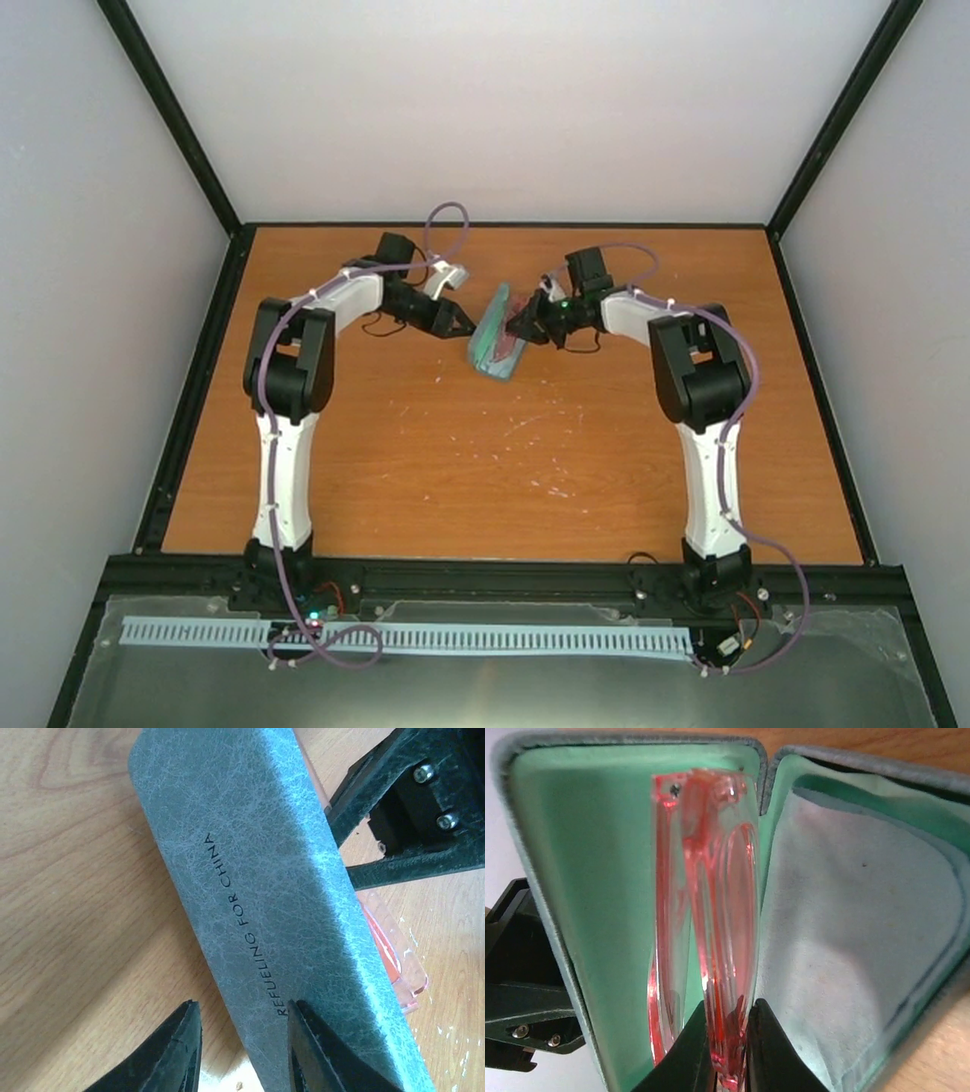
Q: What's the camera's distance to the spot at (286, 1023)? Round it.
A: 10cm.
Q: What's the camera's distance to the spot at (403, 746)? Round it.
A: 11cm.
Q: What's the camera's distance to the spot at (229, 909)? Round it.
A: 10cm.
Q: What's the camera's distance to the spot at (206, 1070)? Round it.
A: 13cm.
